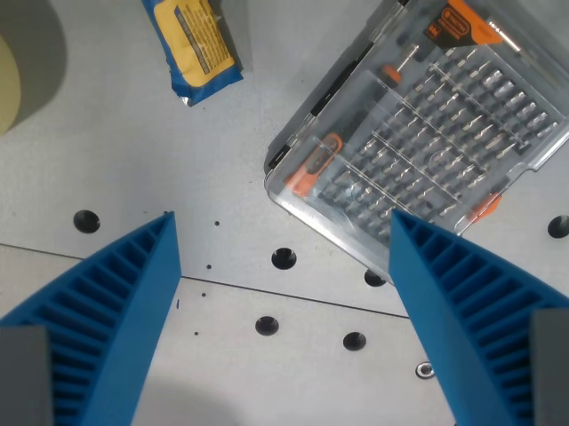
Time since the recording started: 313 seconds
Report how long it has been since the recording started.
313 seconds
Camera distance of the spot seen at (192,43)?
~30 centimeters
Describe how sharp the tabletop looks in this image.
The tabletop is mostly in focus, with its holes and seam clearly visible.
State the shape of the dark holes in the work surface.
round
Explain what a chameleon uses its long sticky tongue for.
A chameleon uses its long sticky tongue to catch insects and other prey.
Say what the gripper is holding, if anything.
nothing
